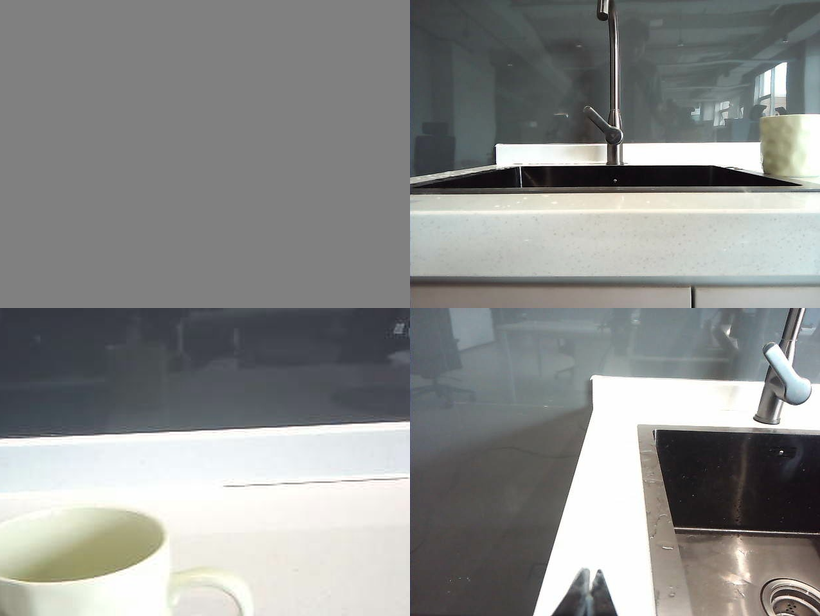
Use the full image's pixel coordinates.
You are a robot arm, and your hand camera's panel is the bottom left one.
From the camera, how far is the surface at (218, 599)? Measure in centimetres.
40.5 centimetres
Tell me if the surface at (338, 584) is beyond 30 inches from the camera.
no
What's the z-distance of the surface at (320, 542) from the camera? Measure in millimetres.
492 millimetres
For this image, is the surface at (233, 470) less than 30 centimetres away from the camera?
no
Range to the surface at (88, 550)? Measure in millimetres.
321 millimetres
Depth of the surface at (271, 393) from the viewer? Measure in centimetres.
62.9 centimetres
